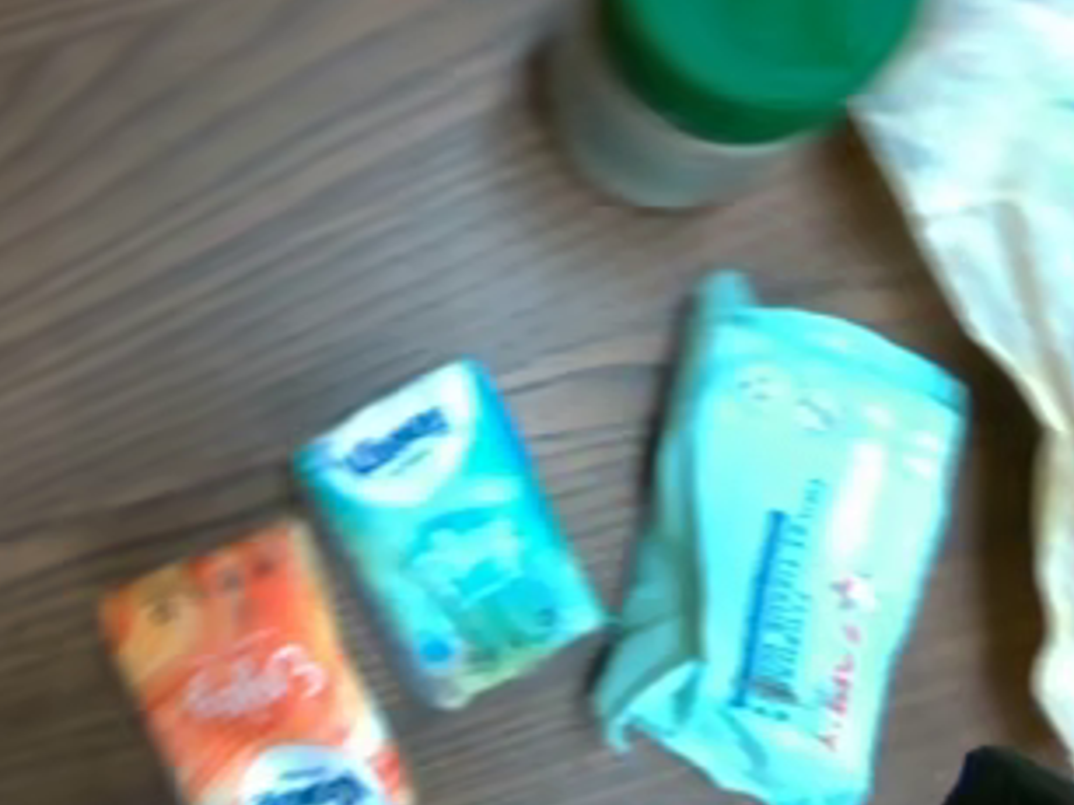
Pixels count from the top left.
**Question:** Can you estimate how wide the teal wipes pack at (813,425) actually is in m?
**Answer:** 0.07 m.

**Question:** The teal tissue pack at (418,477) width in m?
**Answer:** 0.05 m.

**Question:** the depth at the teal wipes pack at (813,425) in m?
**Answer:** 0.28 m.

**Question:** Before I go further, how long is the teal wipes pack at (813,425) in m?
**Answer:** 0.12 m.

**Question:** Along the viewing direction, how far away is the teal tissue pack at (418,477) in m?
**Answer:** 0.27 m.

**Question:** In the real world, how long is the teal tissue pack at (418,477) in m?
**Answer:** 0.07 m.

